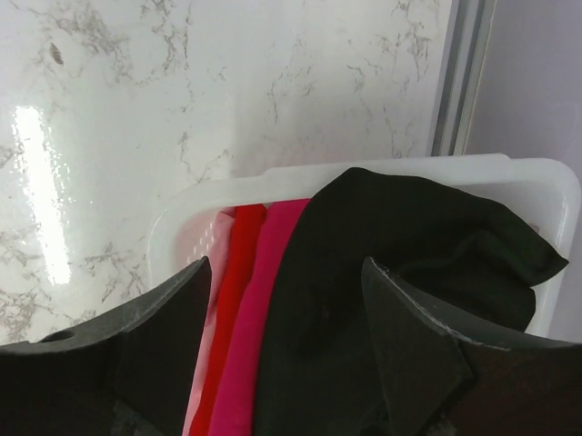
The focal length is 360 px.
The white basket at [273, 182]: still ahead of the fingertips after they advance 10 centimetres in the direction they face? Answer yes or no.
No
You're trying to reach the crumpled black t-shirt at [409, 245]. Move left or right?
Right
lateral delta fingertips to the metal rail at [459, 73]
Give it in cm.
15 centimetres right
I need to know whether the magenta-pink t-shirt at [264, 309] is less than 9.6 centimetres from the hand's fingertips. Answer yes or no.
Yes
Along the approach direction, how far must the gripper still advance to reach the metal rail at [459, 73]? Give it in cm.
21 centimetres
